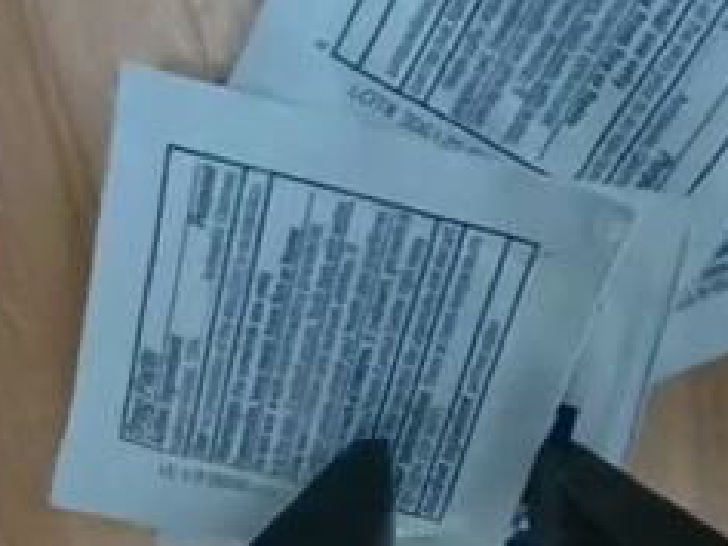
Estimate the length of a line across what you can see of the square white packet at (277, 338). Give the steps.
True size ≈ 5.0 cm
Edge pixels: (89, 288), (552, 411)
Apparent size = √((552 - 89)² + (411 - 288)²) = 479 px
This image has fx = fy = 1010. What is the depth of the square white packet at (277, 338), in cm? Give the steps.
Depth = focal length · true size / apparent size = 1010 · 5.0 / 479 = 10.5 cm
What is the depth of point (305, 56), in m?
0.10
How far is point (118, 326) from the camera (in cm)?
10.6
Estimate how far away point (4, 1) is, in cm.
9.8
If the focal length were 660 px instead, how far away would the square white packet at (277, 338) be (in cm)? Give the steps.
Depth = focal length · true size / apparent size = 660 · 5.0 / 479 = 6.9 cm
